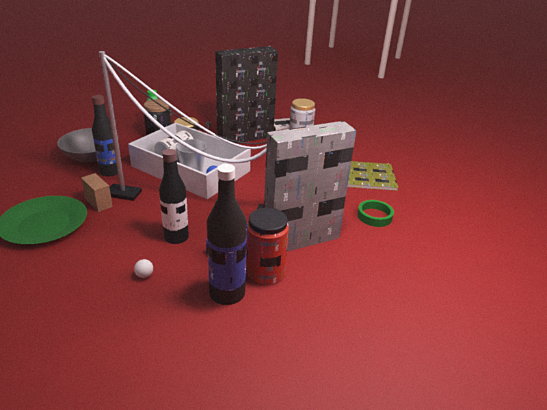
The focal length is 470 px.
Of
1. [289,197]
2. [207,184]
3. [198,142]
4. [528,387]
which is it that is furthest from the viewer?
[198,142]

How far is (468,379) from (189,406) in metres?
0.495

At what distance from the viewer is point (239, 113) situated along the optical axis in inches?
60.07

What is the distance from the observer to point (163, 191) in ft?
3.430

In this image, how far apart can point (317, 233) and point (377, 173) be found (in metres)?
0.409

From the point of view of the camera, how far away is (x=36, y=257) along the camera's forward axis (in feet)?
3.466

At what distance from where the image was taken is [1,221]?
1.132 meters

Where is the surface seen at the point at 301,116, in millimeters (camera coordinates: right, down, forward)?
(91, -291, 1537)

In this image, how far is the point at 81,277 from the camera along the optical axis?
3.309ft

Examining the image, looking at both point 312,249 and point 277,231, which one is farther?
point 312,249

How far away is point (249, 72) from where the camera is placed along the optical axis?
4.811 feet

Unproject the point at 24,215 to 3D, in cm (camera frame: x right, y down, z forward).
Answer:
(-62.5, 2.7, 117.4)

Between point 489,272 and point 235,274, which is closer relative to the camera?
point 235,274

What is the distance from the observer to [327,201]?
3.558 feet

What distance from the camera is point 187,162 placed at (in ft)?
4.422

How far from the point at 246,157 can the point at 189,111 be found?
1.716 ft

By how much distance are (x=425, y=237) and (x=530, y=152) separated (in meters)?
0.727
